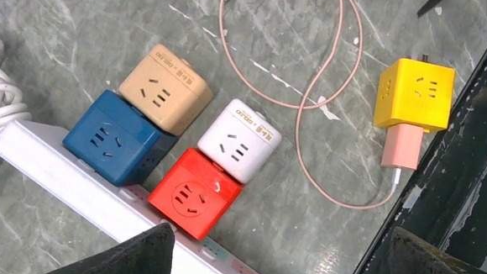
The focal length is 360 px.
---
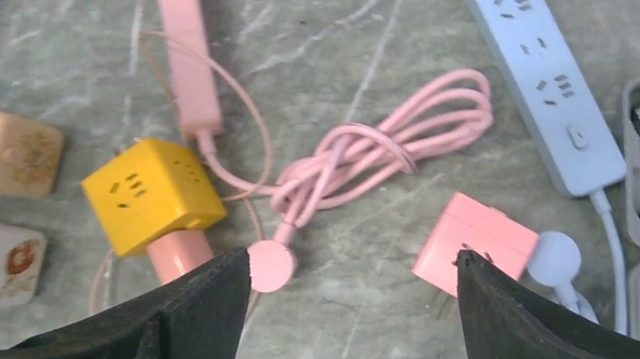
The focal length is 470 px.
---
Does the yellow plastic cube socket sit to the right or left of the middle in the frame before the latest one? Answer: right
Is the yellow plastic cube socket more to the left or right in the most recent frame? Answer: left
